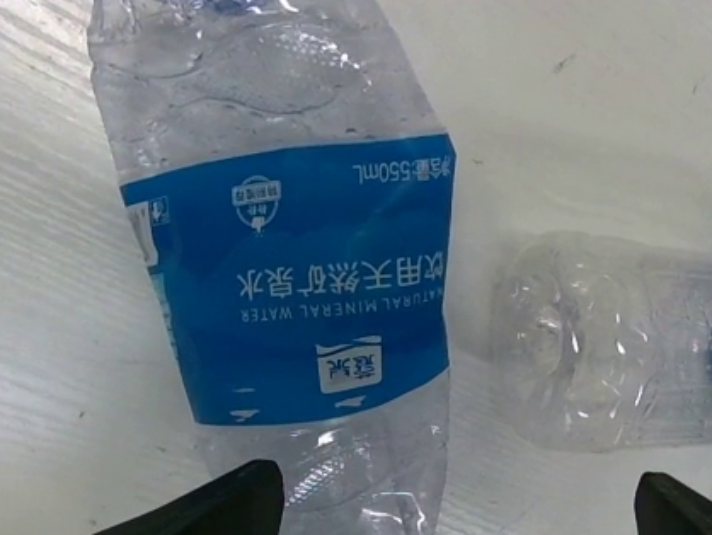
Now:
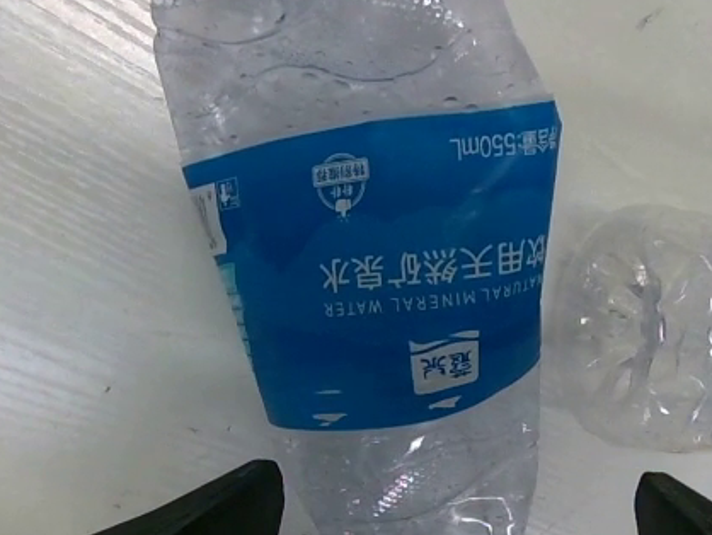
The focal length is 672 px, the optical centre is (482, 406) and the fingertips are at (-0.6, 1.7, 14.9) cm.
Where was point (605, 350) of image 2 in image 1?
[536, 362]
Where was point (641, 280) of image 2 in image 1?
[558, 298]
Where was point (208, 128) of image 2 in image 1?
[142, 152]
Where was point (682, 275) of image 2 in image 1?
[590, 292]
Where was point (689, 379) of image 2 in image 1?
[602, 385]
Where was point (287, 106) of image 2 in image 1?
[210, 134]
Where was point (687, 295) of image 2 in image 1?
[595, 310]
